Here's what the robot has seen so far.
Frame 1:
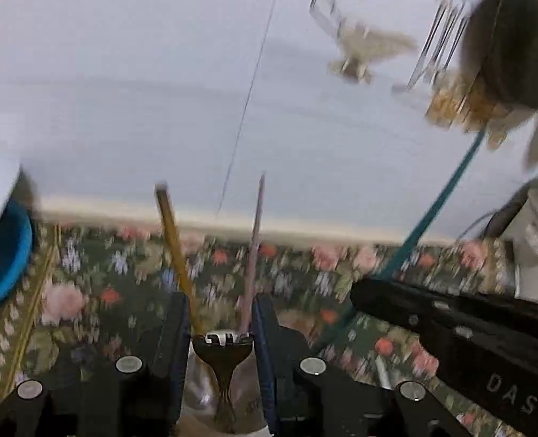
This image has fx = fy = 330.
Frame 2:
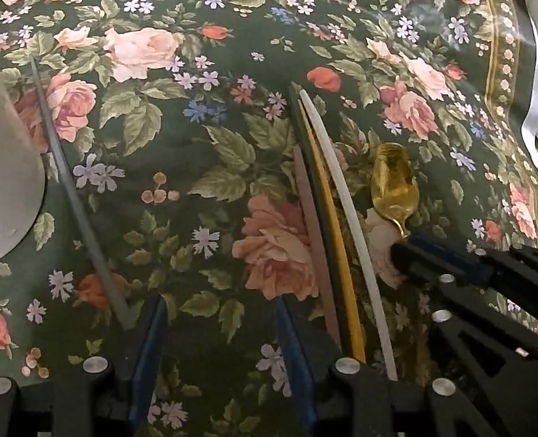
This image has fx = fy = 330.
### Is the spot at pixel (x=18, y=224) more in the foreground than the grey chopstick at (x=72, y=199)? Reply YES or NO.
YES.

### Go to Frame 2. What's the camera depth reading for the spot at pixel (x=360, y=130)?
212 mm.

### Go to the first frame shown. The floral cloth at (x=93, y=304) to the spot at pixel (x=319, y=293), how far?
278 mm.

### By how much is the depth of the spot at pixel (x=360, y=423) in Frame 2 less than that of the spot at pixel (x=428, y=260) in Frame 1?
416 mm.

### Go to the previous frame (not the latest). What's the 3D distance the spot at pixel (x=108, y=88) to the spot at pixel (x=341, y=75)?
233 mm.

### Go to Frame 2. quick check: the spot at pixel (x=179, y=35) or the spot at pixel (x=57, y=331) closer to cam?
The spot at pixel (x=57, y=331).

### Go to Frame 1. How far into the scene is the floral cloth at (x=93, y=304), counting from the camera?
311 mm.

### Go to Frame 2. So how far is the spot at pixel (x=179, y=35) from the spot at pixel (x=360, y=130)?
143 mm.

